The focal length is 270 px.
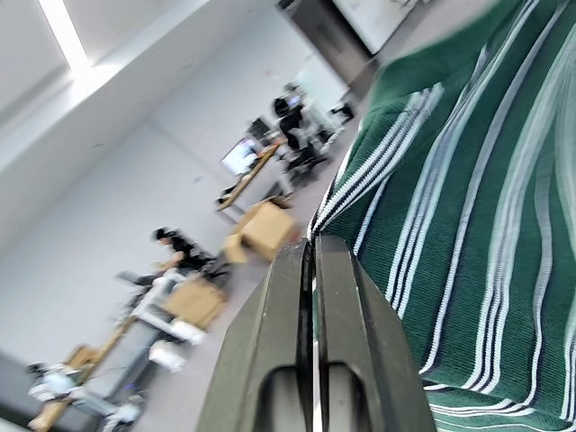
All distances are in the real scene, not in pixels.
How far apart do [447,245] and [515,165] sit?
56mm

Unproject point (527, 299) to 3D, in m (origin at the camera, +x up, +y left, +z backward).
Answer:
(-0.028, -0.095, -0.112)

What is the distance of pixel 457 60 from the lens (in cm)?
11.8

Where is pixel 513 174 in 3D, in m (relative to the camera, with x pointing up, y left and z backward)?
(0.027, -0.100, -0.126)

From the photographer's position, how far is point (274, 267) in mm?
76

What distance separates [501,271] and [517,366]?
0.04 meters

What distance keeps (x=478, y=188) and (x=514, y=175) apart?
2.2cm

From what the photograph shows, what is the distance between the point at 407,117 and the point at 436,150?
22 mm

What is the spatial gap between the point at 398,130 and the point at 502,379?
105 millimetres

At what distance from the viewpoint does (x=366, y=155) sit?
0.334 ft

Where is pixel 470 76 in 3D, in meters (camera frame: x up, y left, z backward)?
(0.070, -0.077, -0.122)

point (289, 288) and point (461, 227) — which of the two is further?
point (461, 227)

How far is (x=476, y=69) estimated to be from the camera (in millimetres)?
123

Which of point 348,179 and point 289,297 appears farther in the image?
point 348,179

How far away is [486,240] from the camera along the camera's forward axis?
0.12 m

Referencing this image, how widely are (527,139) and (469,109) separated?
0.04 m

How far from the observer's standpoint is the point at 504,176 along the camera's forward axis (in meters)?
0.12

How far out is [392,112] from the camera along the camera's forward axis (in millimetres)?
106

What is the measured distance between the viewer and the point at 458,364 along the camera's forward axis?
0.11 m

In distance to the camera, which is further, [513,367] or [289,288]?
[513,367]

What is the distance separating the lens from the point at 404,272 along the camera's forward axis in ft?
0.35
